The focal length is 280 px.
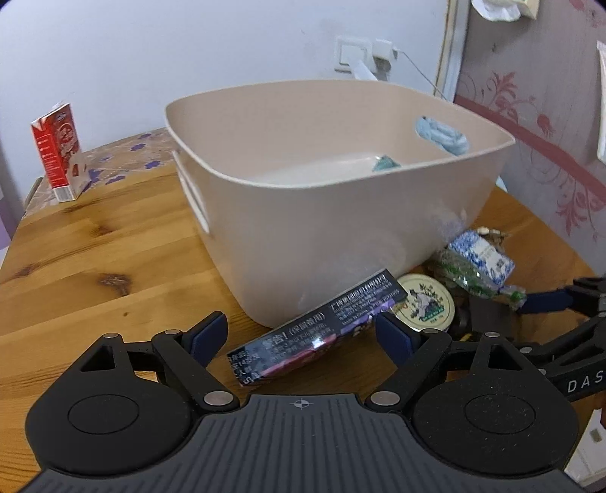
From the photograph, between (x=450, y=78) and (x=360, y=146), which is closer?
(x=360, y=146)

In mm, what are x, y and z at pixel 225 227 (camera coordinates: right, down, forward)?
(-35, -9, 125)

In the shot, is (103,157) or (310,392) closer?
(310,392)

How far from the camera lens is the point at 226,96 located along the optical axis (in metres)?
0.23

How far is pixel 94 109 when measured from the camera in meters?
0.39

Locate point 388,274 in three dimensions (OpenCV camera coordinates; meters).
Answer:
(0.053, 0.016, 0.169)

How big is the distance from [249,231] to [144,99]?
51.1 centimetres

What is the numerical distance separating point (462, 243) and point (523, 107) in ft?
2.11

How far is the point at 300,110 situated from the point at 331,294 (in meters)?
0.22

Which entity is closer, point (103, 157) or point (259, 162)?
point (259, 162)

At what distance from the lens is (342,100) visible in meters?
0.31

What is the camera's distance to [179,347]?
0.08m

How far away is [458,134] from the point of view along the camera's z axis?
0.897 feet

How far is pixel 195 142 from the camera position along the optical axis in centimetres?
24.0

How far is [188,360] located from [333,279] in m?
0.09

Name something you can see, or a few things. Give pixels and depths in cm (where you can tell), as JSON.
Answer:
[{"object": "wooden table", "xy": [94, 246], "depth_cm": 23.3}, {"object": "beige tub", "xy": [322, 212], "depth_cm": 10.8}, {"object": "red carton", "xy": [58, 151]}, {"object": "dark printed box", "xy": [318, 326], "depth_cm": 14.2}]

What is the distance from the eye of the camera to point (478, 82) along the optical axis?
1.983 ft

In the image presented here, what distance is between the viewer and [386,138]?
35.6 cm
